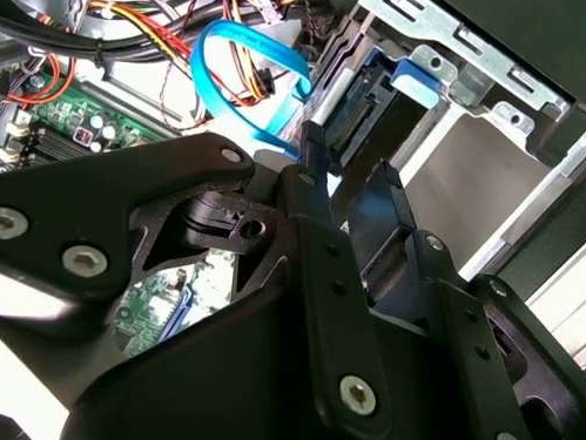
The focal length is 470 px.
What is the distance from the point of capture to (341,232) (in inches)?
3.89

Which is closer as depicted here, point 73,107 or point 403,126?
point 403,126

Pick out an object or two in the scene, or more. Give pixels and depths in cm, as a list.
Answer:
- disk (382, 97): 16.0 cm

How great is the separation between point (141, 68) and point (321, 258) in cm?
25.9

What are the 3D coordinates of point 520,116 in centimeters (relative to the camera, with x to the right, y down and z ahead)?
(7.9, -3.6, 15.6)

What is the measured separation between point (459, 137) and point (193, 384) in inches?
9.90

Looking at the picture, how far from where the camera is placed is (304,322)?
7.5 cm

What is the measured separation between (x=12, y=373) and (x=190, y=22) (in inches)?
8.15

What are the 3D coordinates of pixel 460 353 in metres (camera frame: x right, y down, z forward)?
(0.030, 0.024, 0.082)

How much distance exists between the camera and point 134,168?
90 millimetres

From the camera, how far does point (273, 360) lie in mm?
74

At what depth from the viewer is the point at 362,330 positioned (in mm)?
77

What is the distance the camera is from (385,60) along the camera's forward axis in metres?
0.156

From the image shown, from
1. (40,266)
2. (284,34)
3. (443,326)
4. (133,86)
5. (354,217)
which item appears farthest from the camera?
(133,86)

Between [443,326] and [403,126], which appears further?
[403,126]

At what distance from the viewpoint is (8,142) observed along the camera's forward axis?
299mm

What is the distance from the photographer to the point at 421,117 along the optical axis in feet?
0.535

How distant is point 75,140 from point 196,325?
10.79 inches
